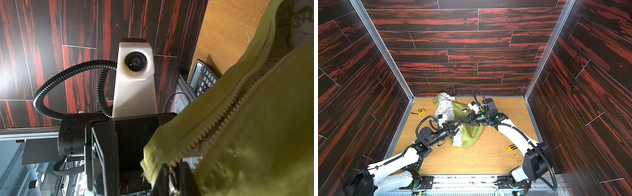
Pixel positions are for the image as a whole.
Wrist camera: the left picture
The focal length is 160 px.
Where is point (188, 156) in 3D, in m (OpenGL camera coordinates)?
(0.020, -0.033, -0.104)

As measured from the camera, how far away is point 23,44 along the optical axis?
0.580 m

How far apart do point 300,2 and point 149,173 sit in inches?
11.29

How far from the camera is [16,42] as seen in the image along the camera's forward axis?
0.574 meters

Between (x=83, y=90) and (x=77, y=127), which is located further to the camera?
(x=83, y=90)

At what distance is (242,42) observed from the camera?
0.395 metres

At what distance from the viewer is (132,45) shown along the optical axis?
152 millimetres

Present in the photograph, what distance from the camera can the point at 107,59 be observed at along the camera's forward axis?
2.182 feet

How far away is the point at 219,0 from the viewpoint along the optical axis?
1.579 ft

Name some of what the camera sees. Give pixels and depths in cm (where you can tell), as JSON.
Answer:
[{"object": "calculator", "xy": [203, 79], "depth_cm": 53.2}, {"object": "zipper", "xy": [201, 136]}]

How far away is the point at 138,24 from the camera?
2.014 feet

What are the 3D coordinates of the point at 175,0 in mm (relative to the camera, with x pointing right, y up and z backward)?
(72, 358, -590)

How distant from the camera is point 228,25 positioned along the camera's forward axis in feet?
1.460

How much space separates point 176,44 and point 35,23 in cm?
50.8

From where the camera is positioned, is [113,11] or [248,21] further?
[113,11]

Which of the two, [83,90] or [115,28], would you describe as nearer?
[115,28]

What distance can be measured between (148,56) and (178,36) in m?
0.564

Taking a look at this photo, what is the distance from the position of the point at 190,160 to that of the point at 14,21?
2.261 feet
